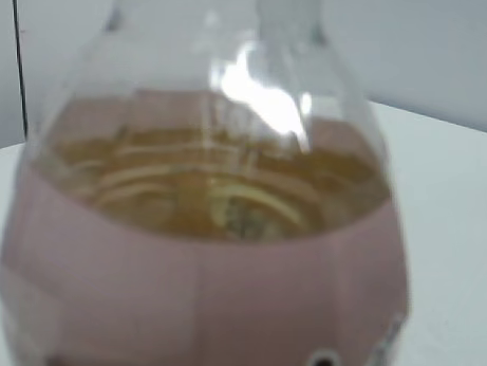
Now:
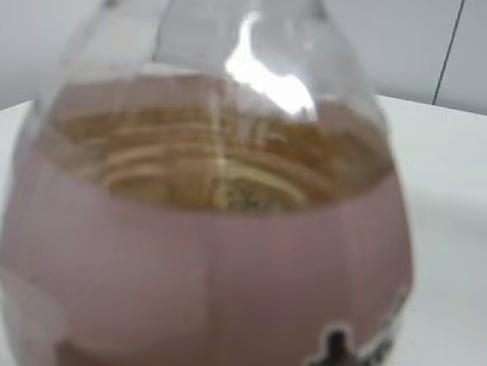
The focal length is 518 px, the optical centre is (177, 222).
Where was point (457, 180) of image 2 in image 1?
out of view
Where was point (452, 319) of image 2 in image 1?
out of view
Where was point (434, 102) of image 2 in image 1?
out of view
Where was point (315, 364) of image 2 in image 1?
on the gripper
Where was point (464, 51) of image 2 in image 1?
out of view
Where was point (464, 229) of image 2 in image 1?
out of view
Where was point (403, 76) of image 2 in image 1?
out of view
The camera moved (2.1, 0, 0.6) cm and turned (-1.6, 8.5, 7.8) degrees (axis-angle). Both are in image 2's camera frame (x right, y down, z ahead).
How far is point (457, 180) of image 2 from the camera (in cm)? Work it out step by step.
Match in image 1: out of view, so can't triangulate
Estimated depth ≈ 40.6 cm
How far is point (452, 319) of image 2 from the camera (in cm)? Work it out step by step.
Match in image 1: out of view, so can't triangulate
Estimated depth ≈ 27.3 cm
